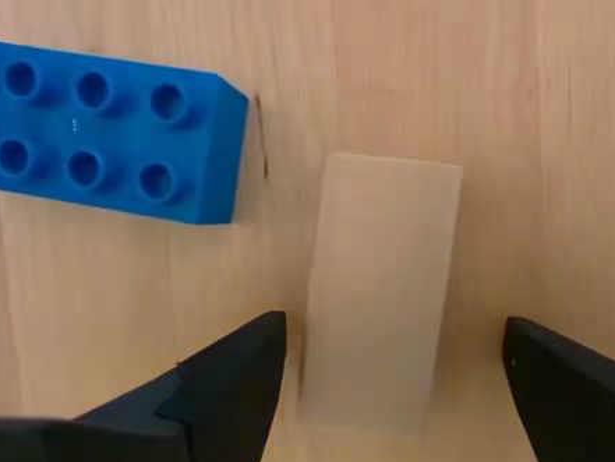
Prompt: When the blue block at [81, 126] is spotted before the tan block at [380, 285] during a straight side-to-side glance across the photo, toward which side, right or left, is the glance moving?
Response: right

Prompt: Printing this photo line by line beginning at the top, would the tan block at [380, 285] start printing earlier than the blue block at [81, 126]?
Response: no

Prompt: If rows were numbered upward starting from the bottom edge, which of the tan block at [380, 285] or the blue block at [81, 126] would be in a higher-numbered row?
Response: the blue block

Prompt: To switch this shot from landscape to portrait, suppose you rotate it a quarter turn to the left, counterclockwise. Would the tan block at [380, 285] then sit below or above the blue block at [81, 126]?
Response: above

